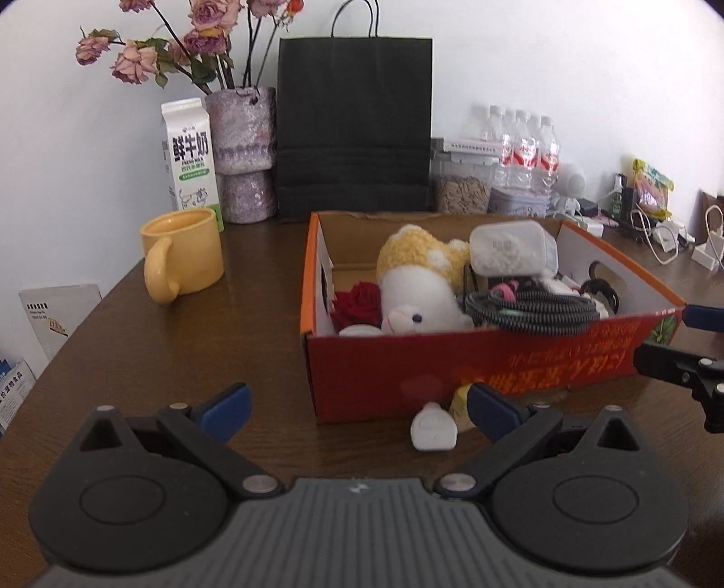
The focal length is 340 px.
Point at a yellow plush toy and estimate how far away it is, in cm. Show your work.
Location: (421, 270)
Opposite edges: (377, 280), (463, 277)
Apparent size = √((463 − 377)² + (280 − 277)²) = 86 px
Actual size ≈ 6.8 cm
Distance = focal length × actual size ÷ apparent size = 340 × 6.8 ÷ 86 = 26.9 cm
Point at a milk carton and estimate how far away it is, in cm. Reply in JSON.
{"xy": [187, 144], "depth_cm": 43.1}
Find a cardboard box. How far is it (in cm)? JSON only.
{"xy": [365, 378], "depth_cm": 18.3}
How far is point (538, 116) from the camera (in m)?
0.579
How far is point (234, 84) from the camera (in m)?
0.445
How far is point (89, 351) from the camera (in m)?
0.255
